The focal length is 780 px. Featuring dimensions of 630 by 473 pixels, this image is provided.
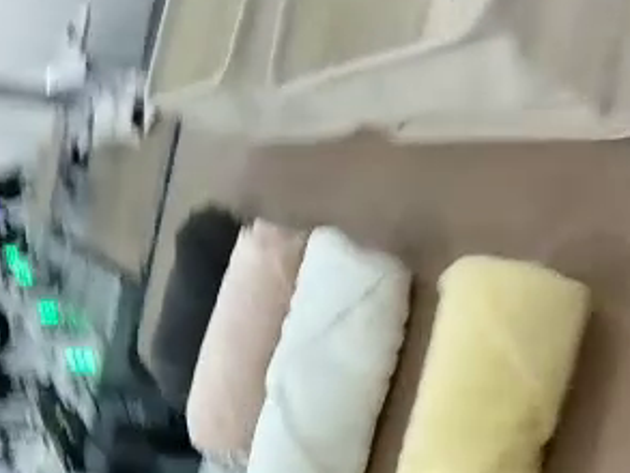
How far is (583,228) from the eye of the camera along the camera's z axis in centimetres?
43.8

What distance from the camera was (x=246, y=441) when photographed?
2.321 feet

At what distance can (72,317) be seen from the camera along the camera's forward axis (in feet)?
8.91

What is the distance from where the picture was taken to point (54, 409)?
2573 mm

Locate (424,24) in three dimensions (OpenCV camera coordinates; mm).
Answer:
(93, -173, 622)

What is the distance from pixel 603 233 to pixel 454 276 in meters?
0.09

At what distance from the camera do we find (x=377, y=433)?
1.883 ft

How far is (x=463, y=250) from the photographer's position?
533 millimetres

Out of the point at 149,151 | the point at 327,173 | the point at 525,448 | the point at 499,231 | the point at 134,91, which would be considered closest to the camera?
the point at 525,448

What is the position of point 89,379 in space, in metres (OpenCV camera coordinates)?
(-0.642, 0.406, 2.138)

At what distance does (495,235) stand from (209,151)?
25.30 inches

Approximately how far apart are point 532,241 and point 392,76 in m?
0.13

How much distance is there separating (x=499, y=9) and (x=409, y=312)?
273mm

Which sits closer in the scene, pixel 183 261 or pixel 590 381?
pixel 590 381

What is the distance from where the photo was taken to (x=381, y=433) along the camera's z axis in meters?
0.57

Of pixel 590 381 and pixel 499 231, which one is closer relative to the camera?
pixel 590 381

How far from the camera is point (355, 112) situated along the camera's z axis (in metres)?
0.57

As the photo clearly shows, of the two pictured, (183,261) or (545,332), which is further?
(183,261)

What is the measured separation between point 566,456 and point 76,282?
2.67m

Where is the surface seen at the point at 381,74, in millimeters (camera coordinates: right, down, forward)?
(40, -94, 446)

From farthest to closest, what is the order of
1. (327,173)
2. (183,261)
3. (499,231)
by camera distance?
(183,261) → (327,173) → (499,231)

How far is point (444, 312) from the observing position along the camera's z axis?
0.42m

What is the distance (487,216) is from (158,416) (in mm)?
1886
